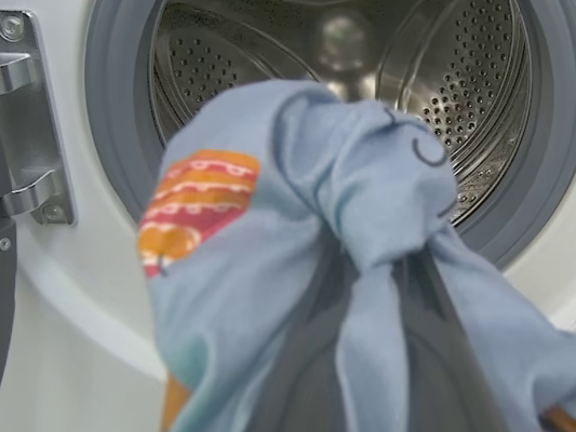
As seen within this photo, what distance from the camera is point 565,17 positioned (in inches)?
11.64

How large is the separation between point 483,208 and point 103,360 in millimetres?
295

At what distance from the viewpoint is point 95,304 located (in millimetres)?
412

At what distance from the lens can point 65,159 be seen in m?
0.360

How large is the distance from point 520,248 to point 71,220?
31.0 centimetres

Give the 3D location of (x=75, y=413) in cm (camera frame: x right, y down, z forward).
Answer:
(-15.1, 14.1, 44.1)

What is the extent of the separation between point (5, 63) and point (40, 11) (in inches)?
1.35

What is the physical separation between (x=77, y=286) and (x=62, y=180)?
0.082 metres

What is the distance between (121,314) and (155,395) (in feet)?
0.217

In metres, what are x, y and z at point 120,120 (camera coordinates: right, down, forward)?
(-0.101, -0.059, 0.346)

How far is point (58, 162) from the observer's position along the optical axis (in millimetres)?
358

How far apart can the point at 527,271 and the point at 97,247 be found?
30.8cm

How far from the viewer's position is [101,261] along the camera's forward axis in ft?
1.307

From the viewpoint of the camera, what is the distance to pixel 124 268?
401mm

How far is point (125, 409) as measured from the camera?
1.440 ft

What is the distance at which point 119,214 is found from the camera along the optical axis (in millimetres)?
380

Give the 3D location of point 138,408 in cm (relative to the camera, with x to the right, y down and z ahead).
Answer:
(-10.6, 13.9, 43.8)

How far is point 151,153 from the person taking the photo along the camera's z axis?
1.217 ft
